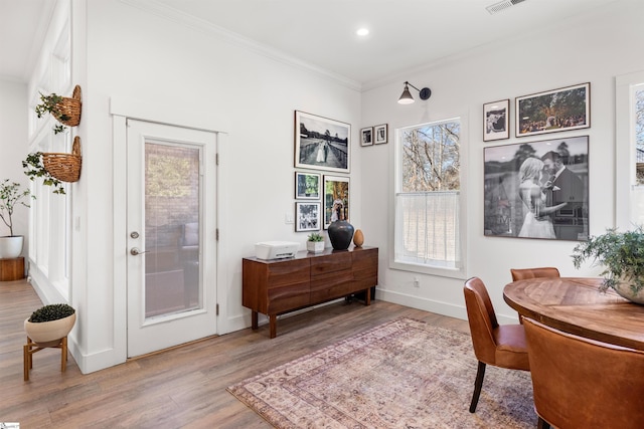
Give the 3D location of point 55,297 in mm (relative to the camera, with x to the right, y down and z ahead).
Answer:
(-2967, 931, 3713)

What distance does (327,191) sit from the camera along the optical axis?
4609mm

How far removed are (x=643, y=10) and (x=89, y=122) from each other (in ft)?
15.6

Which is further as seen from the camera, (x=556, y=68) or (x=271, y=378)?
(x=556, y=68)

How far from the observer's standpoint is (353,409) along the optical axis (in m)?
2.19

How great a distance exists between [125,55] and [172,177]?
109cm

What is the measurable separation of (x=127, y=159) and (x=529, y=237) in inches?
157

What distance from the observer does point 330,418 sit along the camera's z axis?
2.09m

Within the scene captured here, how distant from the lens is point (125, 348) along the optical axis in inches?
112

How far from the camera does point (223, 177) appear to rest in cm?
349

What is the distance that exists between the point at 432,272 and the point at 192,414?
316 centimetres

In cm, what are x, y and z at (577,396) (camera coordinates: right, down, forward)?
(100, 72, 131)

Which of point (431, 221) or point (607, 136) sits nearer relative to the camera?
point (607, 136)

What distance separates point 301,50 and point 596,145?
10.5ft

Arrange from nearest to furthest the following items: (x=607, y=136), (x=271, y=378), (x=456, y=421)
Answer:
(x=456, y=421), (x=271, y=378), (x=607, y=136)

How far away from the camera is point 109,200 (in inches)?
110

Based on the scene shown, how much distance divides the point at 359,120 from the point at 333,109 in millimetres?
579

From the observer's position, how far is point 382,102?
4.82m

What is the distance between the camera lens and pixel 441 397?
2330 millimetres

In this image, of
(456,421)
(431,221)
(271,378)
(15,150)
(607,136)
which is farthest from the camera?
(15,150)

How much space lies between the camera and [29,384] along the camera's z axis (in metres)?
2.45

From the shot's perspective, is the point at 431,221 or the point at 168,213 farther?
the point at 431,221

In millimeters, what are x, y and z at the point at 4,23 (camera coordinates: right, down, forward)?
(-3766, -2268, 3951)
